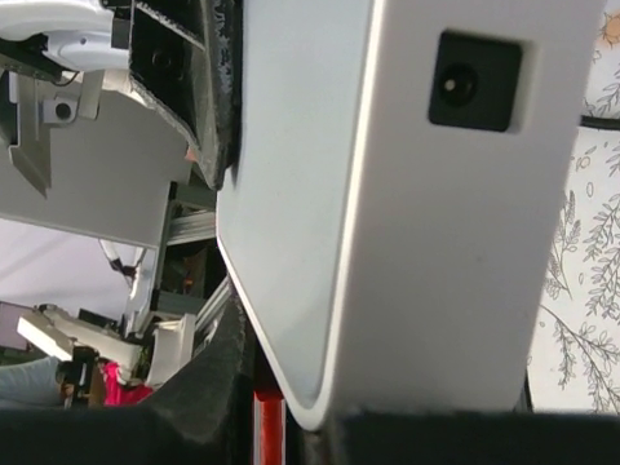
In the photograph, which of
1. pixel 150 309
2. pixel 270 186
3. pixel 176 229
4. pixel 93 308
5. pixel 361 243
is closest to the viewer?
pixel 361 243

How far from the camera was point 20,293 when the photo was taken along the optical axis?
10.078 feet

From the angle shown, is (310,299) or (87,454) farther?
(310,299)

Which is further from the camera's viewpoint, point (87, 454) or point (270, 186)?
point (270, 186)

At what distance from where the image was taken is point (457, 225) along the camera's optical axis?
0.176 ft

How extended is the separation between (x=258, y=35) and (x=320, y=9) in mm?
43

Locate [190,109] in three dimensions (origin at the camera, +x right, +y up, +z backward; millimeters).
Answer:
(-33, 34, -154)

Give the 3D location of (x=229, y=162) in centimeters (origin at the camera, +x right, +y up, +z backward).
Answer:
(-1.8, 1.6, -12.3)

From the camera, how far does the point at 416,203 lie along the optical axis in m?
0.05

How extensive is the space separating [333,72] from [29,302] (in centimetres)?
343.7

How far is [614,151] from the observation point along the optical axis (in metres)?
0.29

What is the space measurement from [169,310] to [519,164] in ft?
7.22

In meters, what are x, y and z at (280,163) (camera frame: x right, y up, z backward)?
(-0.004, 0.010, -0.084)

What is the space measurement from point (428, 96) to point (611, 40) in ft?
1.02

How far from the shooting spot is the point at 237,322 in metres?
0.12

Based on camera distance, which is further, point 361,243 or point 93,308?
point 93,308

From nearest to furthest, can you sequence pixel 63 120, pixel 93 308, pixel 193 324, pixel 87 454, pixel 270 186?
pixel 87 454
pixel 270 186
pixel 63 120
pixel 193 324
pixel 93 308

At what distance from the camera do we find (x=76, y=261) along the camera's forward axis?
10.501ft

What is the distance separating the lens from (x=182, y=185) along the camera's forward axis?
2.43 metres

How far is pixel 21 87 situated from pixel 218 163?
64.0 cm

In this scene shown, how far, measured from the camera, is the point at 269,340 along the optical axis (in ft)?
0.28

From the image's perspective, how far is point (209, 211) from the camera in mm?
2500
